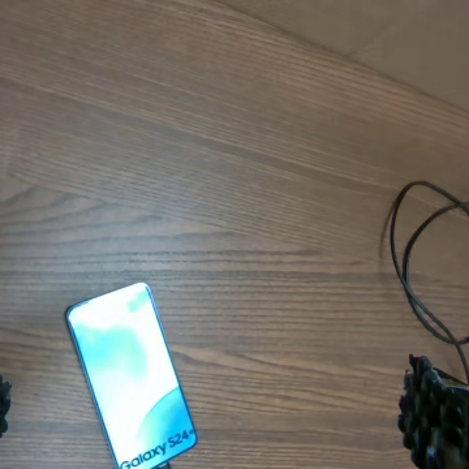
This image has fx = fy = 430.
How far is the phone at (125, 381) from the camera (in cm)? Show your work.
True span ≈ 7.4 cm
Edges: (91, 393), (172, 366)
Apparent span = sqrt((172 - 91)^2 + (393 - 366)^2) = 85 px
Depth = focal length * true span / apparent span = 430 * 7.4 / 85 = 37.4 cm
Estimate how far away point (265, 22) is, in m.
0.495
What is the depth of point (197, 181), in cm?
43.2
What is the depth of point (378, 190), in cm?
52.9
